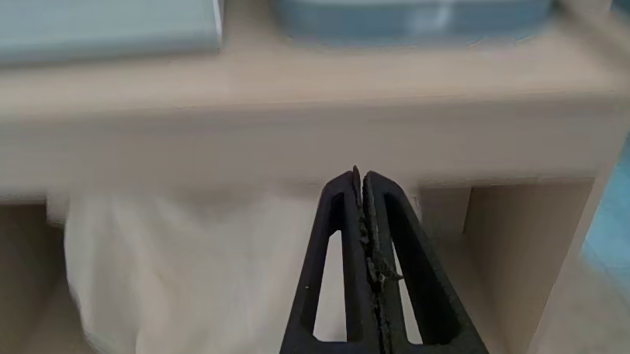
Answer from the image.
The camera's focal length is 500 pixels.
Along the camera's viewing axis, point (225,60) is 52.7 cm out.
Depth comparison of point (462,206) and point (85,204): the farther is point (462,206).
Along the viewing axis, point (617,238) lies beyond point (139,309) by 81.1 cm.
When point (0,165) and point (267,348) are compared by camera distance, the farther is point (267,348).
A straight line from point (85,204) to point (0,165) would be 16.6 cm long.
A string stretched from point (462,206) to point (267,348) would measure 48.1 cm.
